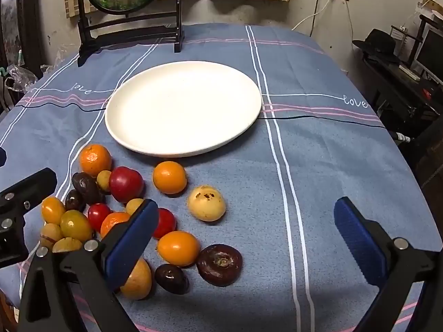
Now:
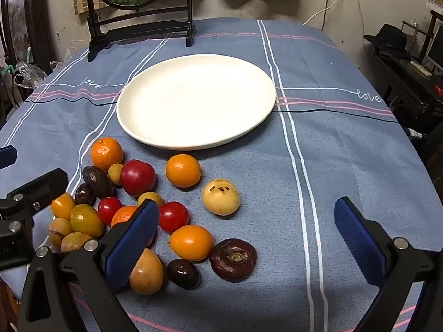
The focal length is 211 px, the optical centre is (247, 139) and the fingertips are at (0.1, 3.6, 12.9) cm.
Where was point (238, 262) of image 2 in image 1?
[224, 267]
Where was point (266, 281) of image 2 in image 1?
[252, 285]
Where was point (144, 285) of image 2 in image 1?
[133, 290]
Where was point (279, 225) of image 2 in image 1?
[264, 231]
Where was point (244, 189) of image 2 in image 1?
[229, 196]
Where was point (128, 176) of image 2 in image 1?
[116, 182]
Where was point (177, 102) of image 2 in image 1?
[164, 109]
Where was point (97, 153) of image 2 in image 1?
[86, 159]
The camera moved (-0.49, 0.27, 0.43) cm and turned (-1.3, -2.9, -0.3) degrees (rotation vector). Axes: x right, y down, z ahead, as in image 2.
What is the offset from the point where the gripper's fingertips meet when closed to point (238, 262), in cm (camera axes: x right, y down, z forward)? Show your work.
Match in image 1: (224, 267)
Lens distortion: too large to triangulate
Depth ≈ 15.9 cm
Right of the camera ≈ -0.7 cm
Down from the camera ≈ 10.5 cm
Offset = (right, down, depth) - fingertips = (-0.7, 10.5, 15.9) - (0.1, 3.6, 12.9) = (-0.8, 6.9, 3.0) cm
Between the fingers? no
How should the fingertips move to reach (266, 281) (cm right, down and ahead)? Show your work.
Match in image 1: (252, 285)
Lens distortion: too large to triangulate
Depth ≈ 16.1 cm
Right of the camera ≈ 1.8 cm
Down from the camera ≈ 12.9 cm
Offset = (right, down, depth) - fingertips = (1.8, 12.9, 16.1) - (0.1, 3.6, 12.9) = (1.7, 9.3, 3.2) cm
Between the fingers? no
